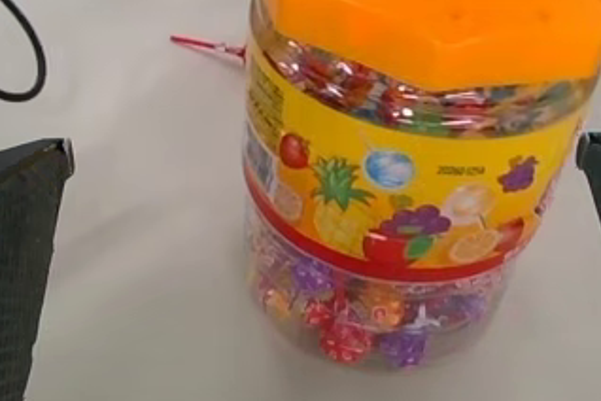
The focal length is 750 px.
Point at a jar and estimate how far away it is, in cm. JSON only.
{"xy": [429, 34], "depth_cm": 23.4}
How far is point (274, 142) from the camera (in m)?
0.290
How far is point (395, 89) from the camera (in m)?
0.248
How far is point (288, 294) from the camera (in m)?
0.337
